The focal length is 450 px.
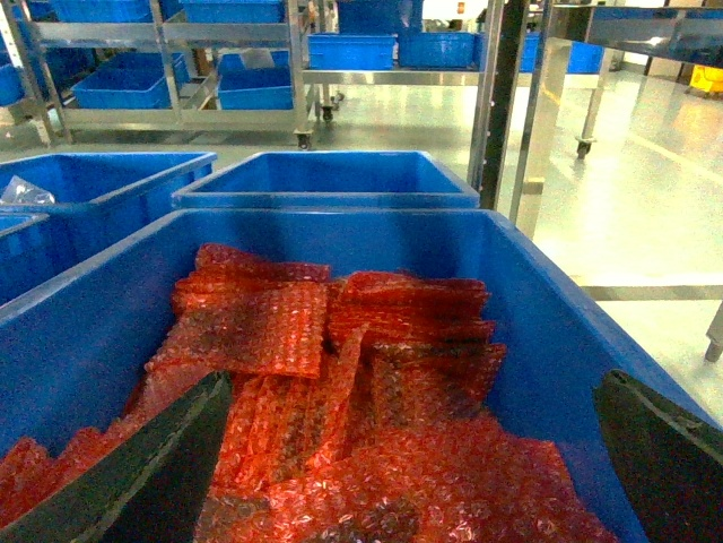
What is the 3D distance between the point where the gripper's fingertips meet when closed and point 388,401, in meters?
0.25

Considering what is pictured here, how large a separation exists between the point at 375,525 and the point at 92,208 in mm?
477

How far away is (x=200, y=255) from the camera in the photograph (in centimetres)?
45.4

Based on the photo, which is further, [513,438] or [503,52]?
[503,52]

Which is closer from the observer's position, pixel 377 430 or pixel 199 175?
pixel 377 430

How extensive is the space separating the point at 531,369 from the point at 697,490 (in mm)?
260

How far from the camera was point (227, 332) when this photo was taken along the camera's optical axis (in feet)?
1.25

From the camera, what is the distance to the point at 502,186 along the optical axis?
2.541ft

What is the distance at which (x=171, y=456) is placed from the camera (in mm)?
74

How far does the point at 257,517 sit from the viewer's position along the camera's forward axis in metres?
0.22

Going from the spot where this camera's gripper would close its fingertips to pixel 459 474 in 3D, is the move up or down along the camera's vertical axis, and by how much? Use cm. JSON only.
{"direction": "down", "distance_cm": 7.5}

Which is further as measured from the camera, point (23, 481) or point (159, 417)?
point (23, 481)

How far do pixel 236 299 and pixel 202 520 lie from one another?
0.22m

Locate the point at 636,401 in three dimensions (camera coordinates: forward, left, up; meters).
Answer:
(0.089, -0.052, -0.024)

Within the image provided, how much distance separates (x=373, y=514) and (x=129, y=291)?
0.874 ft

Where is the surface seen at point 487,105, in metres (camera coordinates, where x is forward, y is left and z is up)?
(0.726, -0.188, 0.281)

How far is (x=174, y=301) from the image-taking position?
42.6cm

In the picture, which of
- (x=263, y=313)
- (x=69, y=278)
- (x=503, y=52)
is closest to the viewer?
(x=69, y=278)

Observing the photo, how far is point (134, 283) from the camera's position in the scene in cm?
37.5

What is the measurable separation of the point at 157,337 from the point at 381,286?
204 mm

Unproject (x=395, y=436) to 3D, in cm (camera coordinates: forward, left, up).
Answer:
(26.4, -1.5, -9.0)

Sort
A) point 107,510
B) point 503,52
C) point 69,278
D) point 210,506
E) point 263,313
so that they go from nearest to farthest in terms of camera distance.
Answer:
point 107,510, point 210,506, point 69,278, point 263,313, point 503,52

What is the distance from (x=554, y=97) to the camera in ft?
2.29

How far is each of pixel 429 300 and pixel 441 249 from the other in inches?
4.08

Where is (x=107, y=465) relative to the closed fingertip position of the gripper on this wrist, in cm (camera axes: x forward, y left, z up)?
(-3.2, 4.9, -0.5)

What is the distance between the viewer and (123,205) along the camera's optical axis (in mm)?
581

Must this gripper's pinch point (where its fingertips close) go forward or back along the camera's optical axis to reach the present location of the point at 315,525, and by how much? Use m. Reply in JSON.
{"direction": "forward", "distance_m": 0.113}
